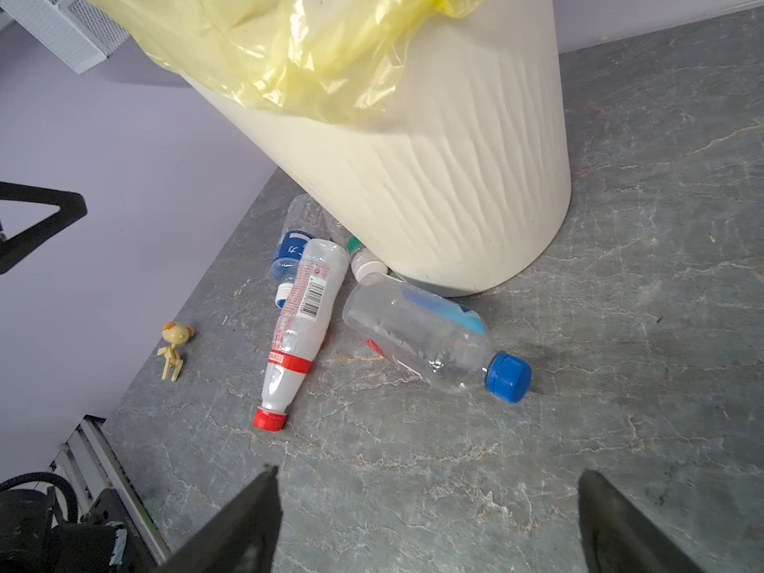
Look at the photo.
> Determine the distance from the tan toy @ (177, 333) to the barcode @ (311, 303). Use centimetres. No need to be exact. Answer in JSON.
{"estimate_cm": 31}
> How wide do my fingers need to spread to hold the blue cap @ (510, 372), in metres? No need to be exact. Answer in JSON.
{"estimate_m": 0.03}
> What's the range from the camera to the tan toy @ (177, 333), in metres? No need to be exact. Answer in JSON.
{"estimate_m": 0.54}
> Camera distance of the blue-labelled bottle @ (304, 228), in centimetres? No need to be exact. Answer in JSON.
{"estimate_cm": 46}
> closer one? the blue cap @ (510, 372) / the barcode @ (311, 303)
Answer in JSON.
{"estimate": "blue cap"}
